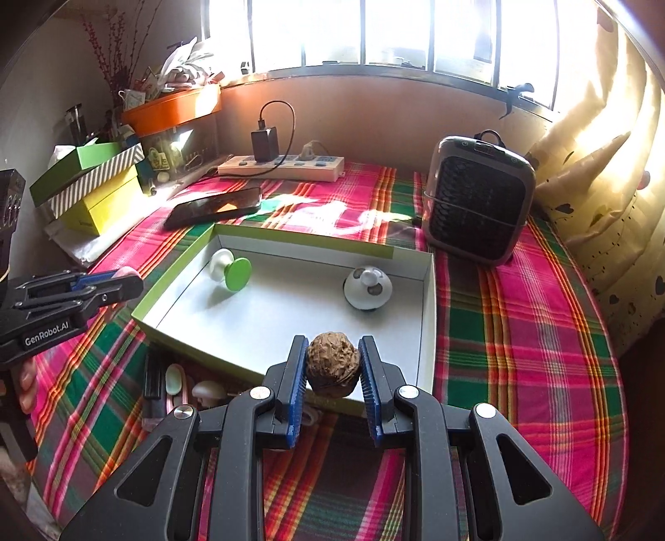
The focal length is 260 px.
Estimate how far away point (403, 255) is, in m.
0.230
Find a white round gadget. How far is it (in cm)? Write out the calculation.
Location: (367, 287)
Edges: (343, 292), (392, 284)
Apparent span = sqrt((392 - 343)^2 + (292 - 284)^2) = 50 px
Real span: about 4.3 cm
Depth = focal length * real span / apparent span = 260 * 4.3 / 50 = 22.4 cm
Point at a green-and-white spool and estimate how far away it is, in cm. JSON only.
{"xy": [230, 271], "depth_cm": 22.1}
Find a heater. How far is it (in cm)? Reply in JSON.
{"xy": [478, 204], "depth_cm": 21.8}
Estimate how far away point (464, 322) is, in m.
0.208
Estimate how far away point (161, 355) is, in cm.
16.8
